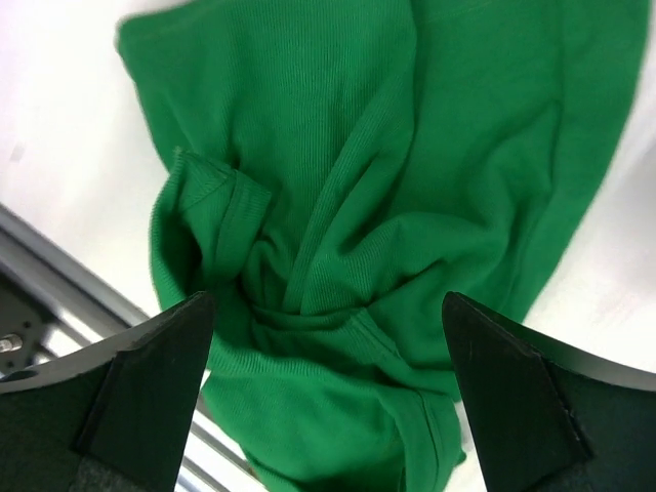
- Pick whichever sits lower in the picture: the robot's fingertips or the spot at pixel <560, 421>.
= the spot at pixel <560, 421>
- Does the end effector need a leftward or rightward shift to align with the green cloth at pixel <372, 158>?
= right
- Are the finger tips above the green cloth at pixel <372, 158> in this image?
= no
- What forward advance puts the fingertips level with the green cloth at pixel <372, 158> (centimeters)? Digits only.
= 9.5
